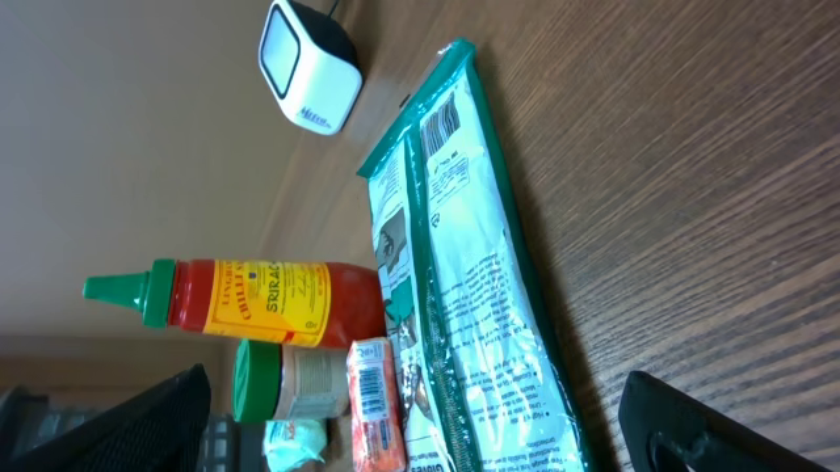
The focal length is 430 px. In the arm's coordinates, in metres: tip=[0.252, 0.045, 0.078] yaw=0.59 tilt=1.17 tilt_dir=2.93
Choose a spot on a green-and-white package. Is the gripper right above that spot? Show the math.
Green-and-white package: at (488, 411)
Where the gripper would land: (652, 384)
Error right in the picture ≈ -0.067 m
Error up in the picture ≈ -0.013 m
Picture right, in the arm's axes = (cos(yaw), sin(yaw)) = (cos(0.59), sin(0.59)) = (0.831, 0.556)
Picture up, in the arm's axes = (-sin(yaw), cos(yaw)) = (-0.556, 0.831)
Move = error right · picture right + error up · picture up = -0.067 · (0.831, 0.556) + (-0.013) · (-0.556, 0.831) = (-0.048, -0.048) m
Goal = tip + move = (0.252, 0.045) + (-0.048, -0.048) = (0.204, -0.003) m
Length of the move = √((-0.048)² + (-0.048)²) = 0.068 m
Lined up (within 0.02 m)? 0.068 ≥ 0.02, so no
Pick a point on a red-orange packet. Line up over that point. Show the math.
Red-orange packet: at (377, 437)
Where the gripper would land: (652, 384)
Error right in the picture ≈ -0.138 m
Error up in the picture ≈ -0.032 m
Picture right, in the arm's axes = (cos(yaw), sin(yaw)) = (cos(0.59), sin(0.59)) = (0.831, 0.556)
Picture up, in the arm's axes = (-sin(yaw), cos(yaw)) = (-0.556, 0.831)
Move = error right · picture right + error up · picture up = -0.138 · (0.831, 0.556) + (-0.032) · (-0.556, 0.831) = (-0.097, -0.103) m
Goal = tip + move = (0.252, 0.045) + (-0.097, -0.103) = (0.155, -0.058) m
Length of the move = √((-0.097)² + (-0.103)²) = 0.141 m
Lined up before the move (within 0.02 m)? 0.141 ≥ 0.02, so no
